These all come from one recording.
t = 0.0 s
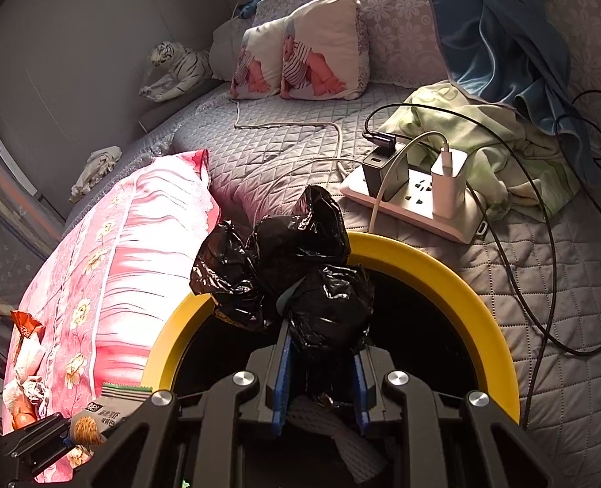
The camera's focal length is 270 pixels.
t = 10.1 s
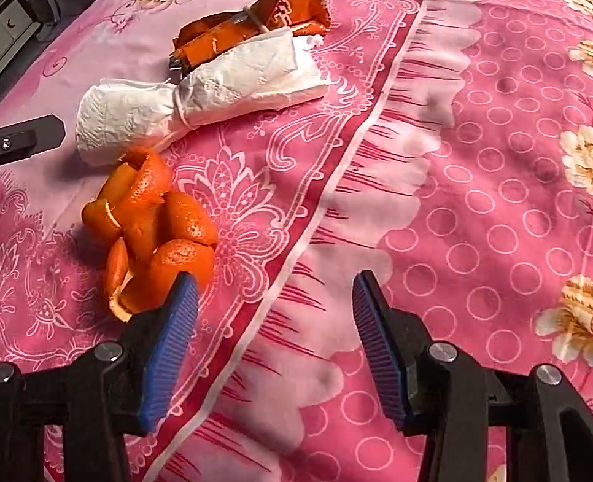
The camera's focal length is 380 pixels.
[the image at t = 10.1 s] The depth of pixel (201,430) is 0.153 m.
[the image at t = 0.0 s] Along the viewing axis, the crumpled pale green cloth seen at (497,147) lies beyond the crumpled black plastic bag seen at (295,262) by 0.156 m.
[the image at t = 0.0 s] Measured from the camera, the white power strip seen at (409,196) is 0.320 m away.
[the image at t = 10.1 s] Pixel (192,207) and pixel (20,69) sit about 2.787 m from each other.
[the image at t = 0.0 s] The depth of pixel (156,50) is 1.416 m.
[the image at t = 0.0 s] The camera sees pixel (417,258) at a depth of 0.175 m.
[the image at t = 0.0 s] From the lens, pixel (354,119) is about 0.589 m away.
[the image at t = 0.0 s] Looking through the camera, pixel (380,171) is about 0.293 m away.
